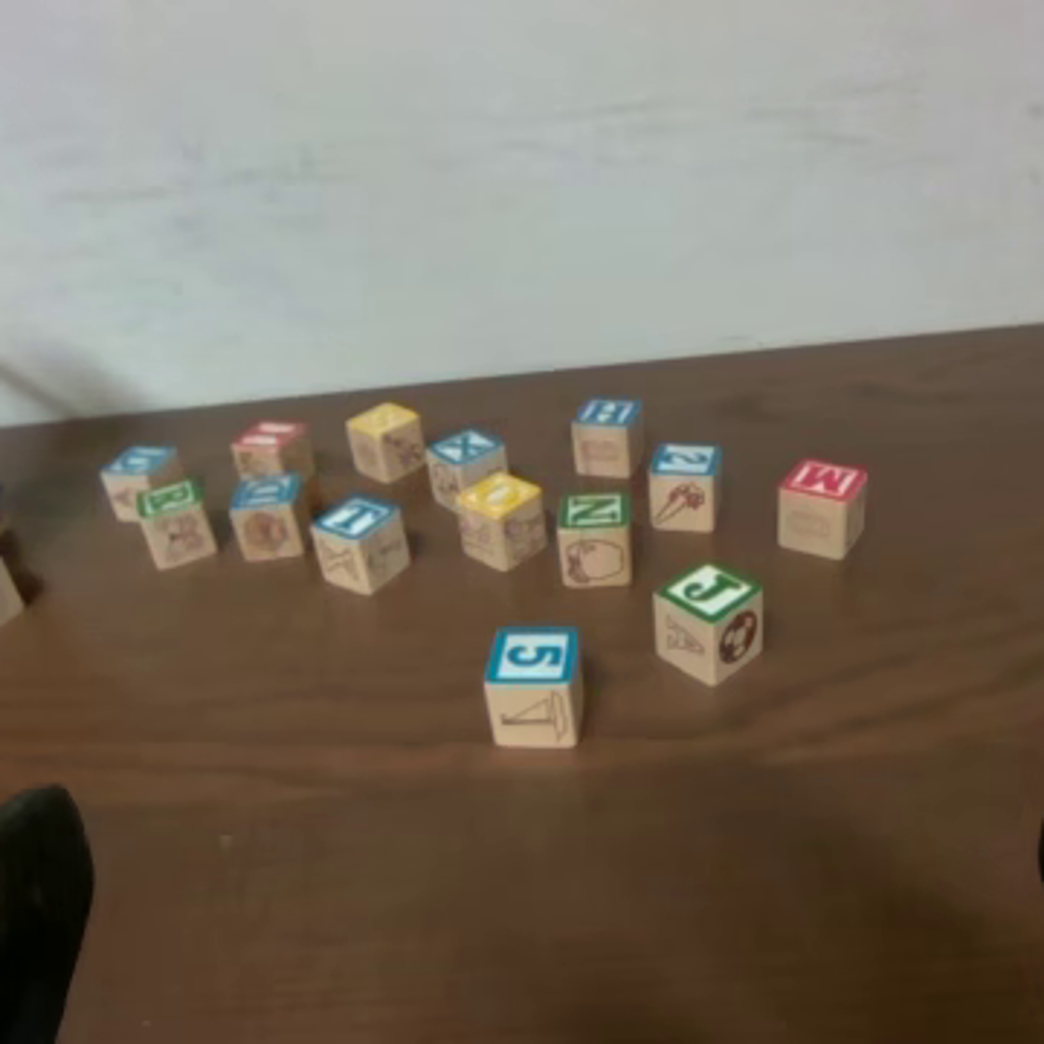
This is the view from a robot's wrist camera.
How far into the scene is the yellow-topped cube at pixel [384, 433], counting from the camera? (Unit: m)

That's 0.498 m.

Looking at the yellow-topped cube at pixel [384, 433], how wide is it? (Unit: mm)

Maybe 39 mm.

